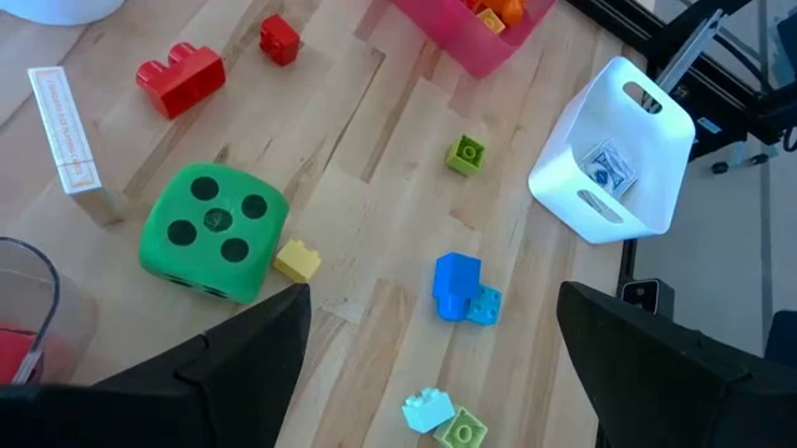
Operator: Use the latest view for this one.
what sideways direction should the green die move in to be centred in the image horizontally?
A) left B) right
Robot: B)
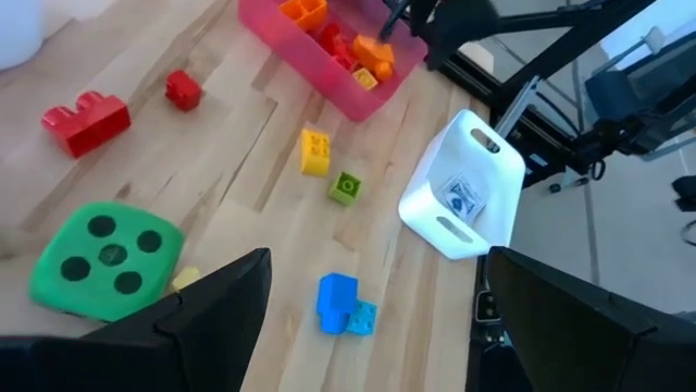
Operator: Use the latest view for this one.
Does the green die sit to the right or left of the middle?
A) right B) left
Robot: B)
